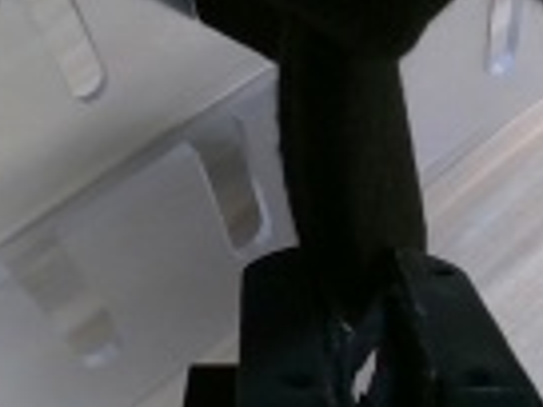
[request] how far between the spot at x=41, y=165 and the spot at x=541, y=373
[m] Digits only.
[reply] 0.131
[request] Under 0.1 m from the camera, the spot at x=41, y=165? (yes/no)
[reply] No.
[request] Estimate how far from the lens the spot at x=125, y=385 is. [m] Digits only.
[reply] 0.187
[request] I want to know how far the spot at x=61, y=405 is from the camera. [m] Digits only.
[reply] 0.175
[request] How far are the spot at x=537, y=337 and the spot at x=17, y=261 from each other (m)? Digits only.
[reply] 0.122
